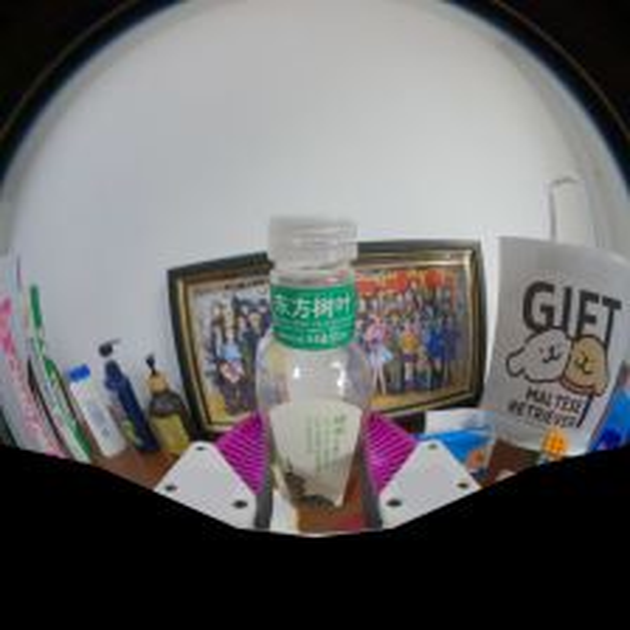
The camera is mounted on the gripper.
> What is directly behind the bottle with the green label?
A framed picture of a crowd of people is behind the bottle.
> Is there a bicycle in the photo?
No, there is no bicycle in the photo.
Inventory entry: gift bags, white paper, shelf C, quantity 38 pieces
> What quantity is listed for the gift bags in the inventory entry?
38 pieces
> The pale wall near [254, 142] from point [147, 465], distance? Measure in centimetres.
About 68.6 cm
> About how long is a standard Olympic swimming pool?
A standard Olympic swimming pool is 50 metres long.
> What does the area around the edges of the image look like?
The view is a rounded wide-angle shape surrounded by black at the edges.
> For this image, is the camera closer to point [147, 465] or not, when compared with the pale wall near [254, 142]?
Yes
